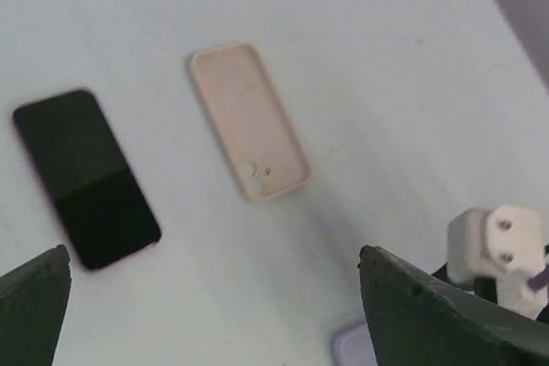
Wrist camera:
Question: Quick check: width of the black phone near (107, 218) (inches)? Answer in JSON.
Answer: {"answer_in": 2.6}

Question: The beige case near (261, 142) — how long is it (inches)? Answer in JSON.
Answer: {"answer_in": 6.0}

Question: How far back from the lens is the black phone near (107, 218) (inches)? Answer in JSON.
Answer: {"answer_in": 15.3}

